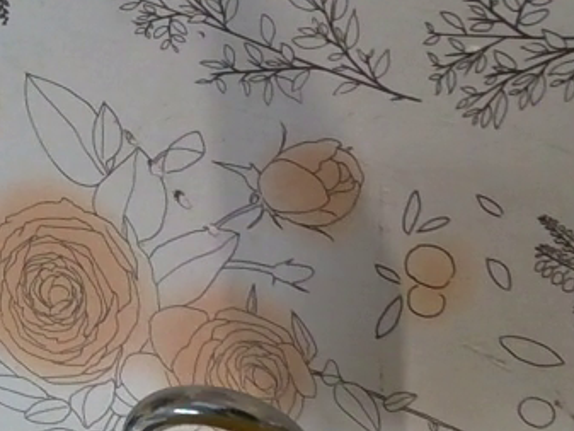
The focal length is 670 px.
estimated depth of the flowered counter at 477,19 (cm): 11.2
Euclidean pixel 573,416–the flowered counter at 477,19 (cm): 7.1
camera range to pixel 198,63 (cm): 12.4
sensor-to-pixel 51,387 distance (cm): 13.9
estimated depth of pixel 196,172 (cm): 12.7
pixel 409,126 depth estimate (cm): 11.7
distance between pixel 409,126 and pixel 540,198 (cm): 2.6
